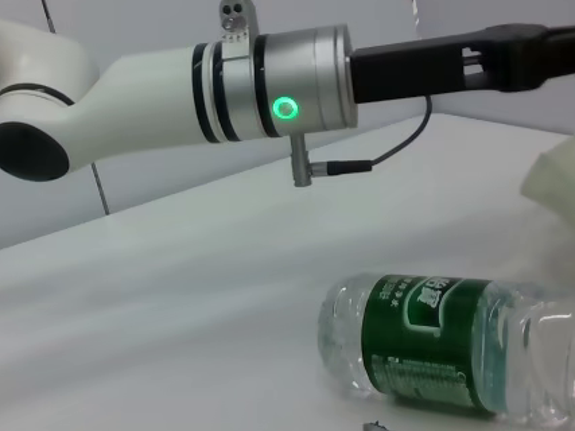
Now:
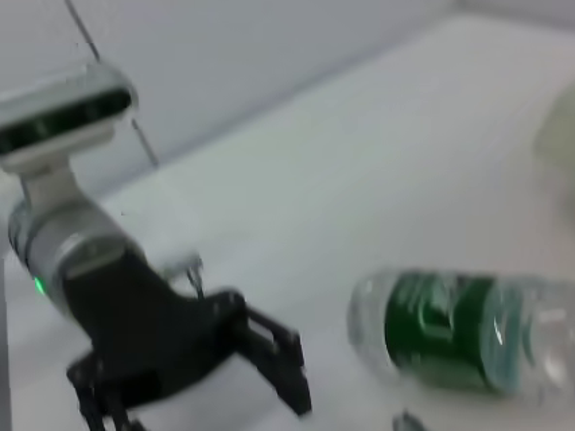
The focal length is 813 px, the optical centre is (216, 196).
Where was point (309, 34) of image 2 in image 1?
hidden
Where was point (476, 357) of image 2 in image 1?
[464, 358]
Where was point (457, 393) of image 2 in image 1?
[432, 415]
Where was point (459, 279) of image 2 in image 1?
[450, 279]
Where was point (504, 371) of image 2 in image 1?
[495, 376]
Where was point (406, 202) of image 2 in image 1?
[375, 253]
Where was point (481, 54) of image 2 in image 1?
[453, 146]
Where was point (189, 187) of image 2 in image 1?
[142, 234]
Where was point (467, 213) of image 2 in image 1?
[442, 264]
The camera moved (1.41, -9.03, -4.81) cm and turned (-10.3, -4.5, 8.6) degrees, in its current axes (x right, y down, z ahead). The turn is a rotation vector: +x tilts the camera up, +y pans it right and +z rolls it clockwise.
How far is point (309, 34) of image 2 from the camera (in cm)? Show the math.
In image 1: hidden, so can't triangulate
Estimated depth ≈ 92.4 cm
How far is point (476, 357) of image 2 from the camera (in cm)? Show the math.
In image 1: (464, 358)
Lens distortion: small
With the camera's turn undone = (464, 358) rotated by (10.3, 4.5, -8.6) degrees = (542, 169)
Disparity in y = 169 - 357 = -188 px
Pixels from centre = 169 - 196 = -27 px
Depth = (focal length · move down - pixels from centre · move ahead) / disparity = (813 · (-9.03) - (-27) · (-4.81)) / (-188) = (-7341.39 - 129.87) / (-188) = -7471.26 / (-188) = 39.7 cm
